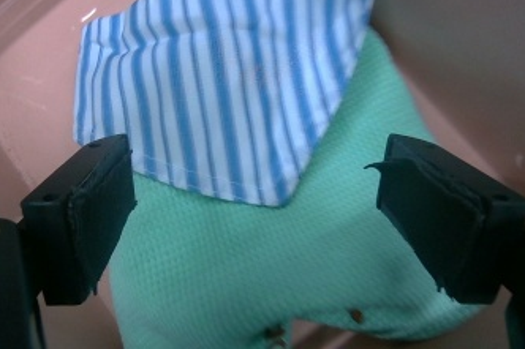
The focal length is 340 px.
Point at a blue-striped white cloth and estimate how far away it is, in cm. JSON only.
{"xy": [217, 68], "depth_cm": 15.2}
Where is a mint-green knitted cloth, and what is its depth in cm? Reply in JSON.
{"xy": [228, 269], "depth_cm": 14.4}
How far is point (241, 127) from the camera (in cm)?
15.1
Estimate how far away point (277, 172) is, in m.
0.14
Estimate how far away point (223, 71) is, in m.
0.15
